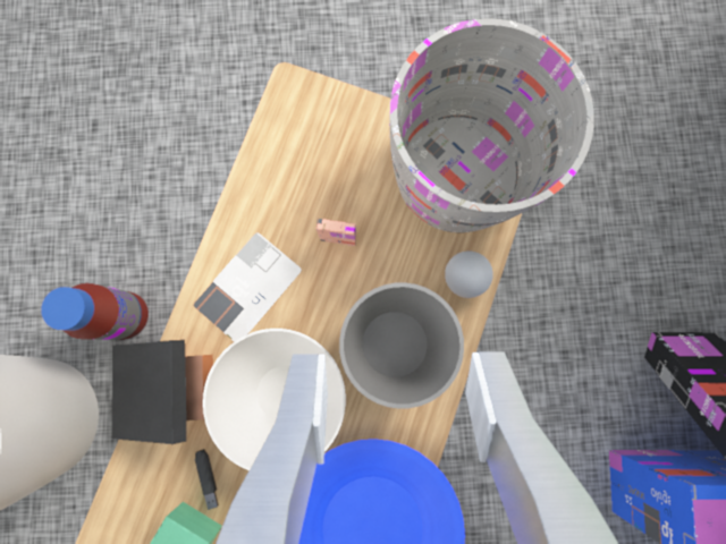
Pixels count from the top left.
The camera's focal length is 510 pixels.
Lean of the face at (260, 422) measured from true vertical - 39 deg
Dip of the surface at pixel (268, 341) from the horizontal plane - 63 deg
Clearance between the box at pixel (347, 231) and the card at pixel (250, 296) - 3.0 centimetres
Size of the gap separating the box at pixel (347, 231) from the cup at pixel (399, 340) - 5.4 centimetres
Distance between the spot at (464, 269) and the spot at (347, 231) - 10.0 centimetres
